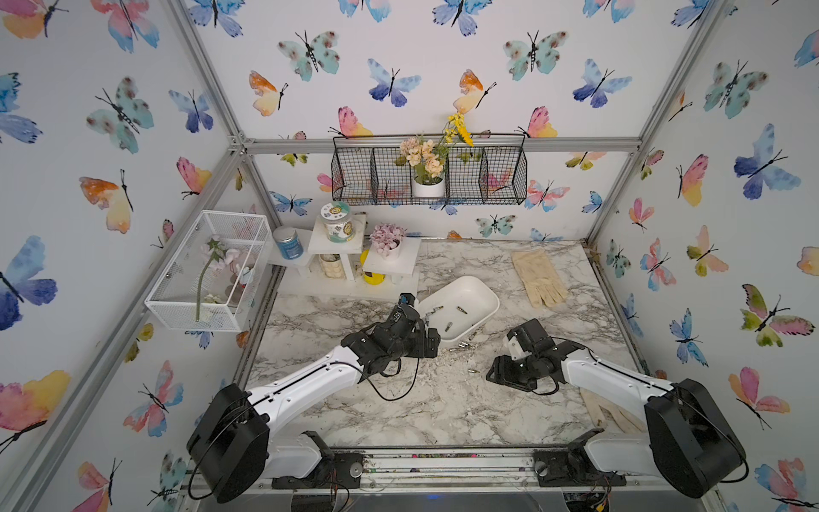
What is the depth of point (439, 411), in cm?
84.6
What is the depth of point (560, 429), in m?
0.818
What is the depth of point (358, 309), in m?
1.045
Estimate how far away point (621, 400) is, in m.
0.511
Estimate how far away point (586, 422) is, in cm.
82.7
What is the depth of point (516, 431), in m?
0.814
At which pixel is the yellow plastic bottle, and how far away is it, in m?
(373, 279), 1.052 m
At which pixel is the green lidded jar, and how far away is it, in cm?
(339, 225), 85.9 cm
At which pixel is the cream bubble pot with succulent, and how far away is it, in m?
(332, 264), 1.052 m
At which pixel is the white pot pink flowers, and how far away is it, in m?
(387, 238), 0.885 m
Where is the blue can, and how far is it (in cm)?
(290, 245), 92.1 cm
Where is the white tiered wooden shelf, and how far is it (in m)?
(352, 270), 1.070 m
